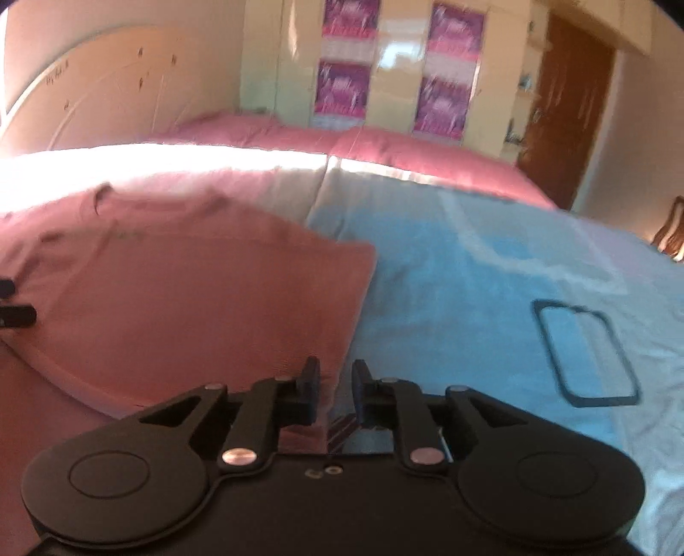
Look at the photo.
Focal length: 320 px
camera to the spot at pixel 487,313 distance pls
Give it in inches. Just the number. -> 9.3
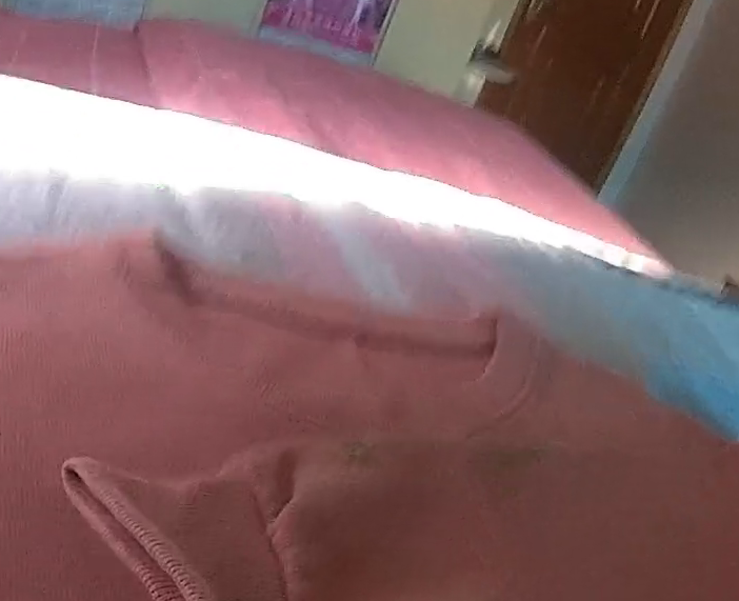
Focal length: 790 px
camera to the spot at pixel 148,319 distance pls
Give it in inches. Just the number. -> 10.8
